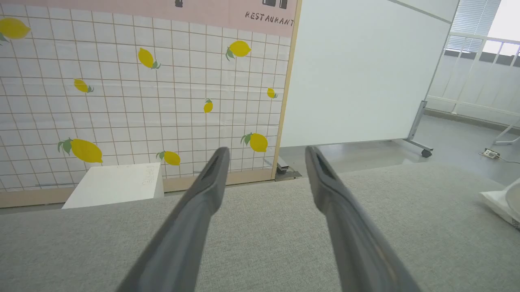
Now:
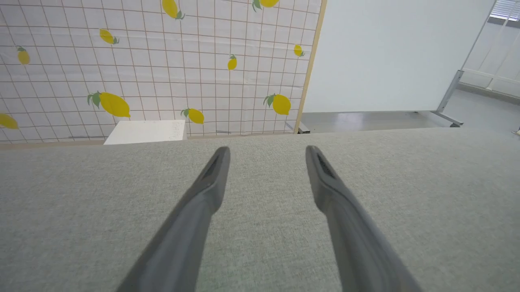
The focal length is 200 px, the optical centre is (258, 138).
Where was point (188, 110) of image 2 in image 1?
[163, 153]
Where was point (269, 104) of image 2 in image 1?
[247, 142]
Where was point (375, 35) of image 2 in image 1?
[342, 74]
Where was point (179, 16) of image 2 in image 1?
[155, 66]
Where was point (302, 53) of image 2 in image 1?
[275, 95]
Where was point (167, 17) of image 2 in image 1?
[143, 67]
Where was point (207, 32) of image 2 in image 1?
[182, 79]
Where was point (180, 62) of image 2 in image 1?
[155, 107]
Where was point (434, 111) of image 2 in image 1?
[406, 138]
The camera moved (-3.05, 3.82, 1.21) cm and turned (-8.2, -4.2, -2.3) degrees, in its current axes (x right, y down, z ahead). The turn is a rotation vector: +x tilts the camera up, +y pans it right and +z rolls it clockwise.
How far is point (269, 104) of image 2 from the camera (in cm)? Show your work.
Match in image 1: (247, 142)
Lens distortion: small
With the camera's turn undone = (247, 142) rotated by (8.2, 4.2, 2.3) degrees = (262, 113)
Disparity in y = 113 − 104 = 9 px, too small to triangulate
Depth by eye ≈ 80.6 cm
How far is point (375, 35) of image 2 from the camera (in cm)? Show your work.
Match in image 1: (342, 74)
Lens distortion: small
With the camera's turn undone = (342, 74) rotated by (8.2, 4.2, 2.3) degrees = (369, 42)
Disparity in y = 42 − 35 = 7 px, too small to triangulate
Depth by eye ≈ 95.7 cm
